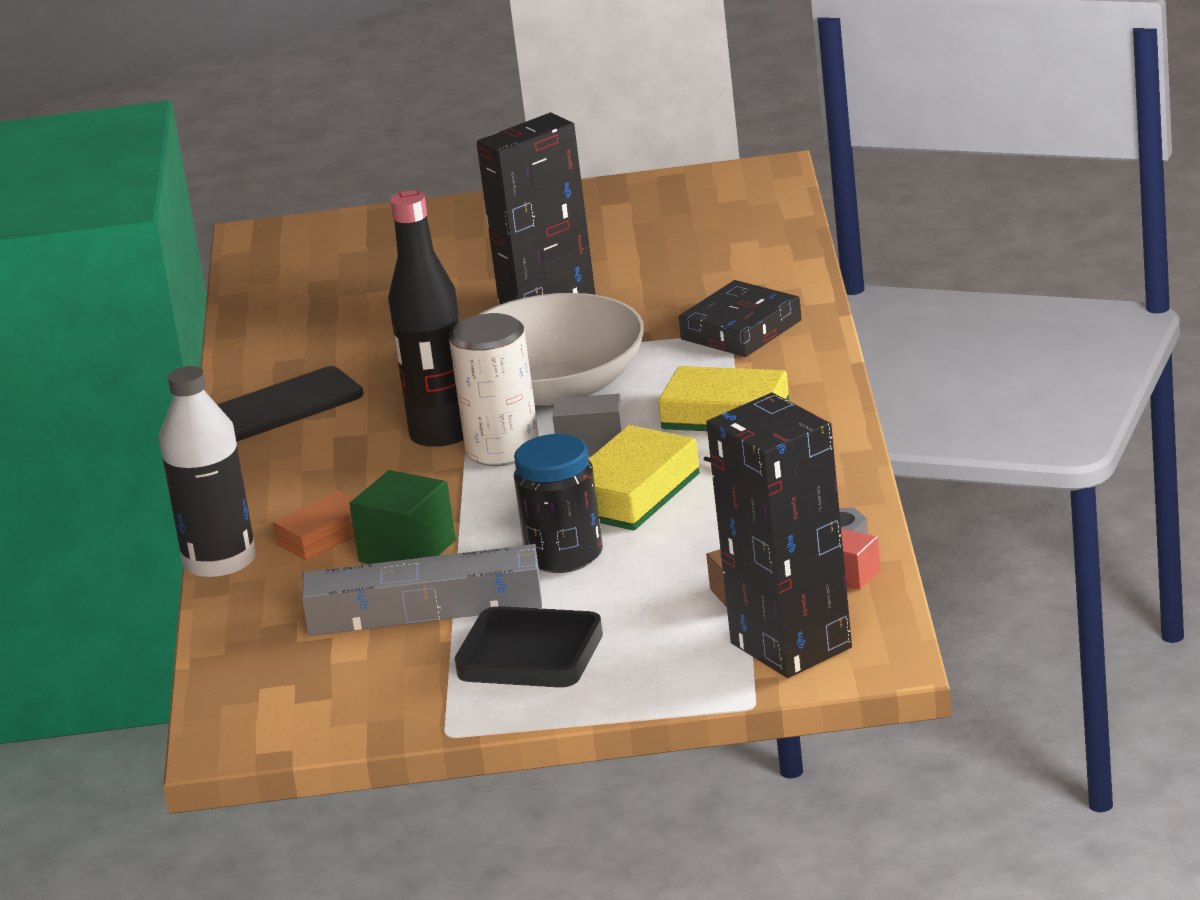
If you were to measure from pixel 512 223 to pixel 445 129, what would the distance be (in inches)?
114.87

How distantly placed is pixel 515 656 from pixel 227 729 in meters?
0.24

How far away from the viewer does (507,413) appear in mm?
3268

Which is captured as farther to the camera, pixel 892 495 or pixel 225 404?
pixel 225 404

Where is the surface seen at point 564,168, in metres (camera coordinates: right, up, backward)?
(-0.033, 0.261, -3.473)

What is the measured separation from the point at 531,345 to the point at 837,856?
109.2cm

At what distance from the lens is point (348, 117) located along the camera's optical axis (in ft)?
21.14

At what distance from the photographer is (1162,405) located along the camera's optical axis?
14.780 feet

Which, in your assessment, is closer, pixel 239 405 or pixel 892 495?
pixel 892 495

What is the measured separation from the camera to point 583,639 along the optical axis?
3014mm

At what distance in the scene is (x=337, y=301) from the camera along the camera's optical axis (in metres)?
3.63

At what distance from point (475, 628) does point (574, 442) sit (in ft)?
0.61

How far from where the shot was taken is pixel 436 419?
131.00 inches

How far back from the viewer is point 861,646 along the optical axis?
296.5 cm

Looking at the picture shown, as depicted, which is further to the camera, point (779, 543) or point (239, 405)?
point (239, 405)

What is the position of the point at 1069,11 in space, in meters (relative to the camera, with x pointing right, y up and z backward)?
(0.541, 0.505, -4.311)

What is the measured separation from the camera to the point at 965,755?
14.739ft
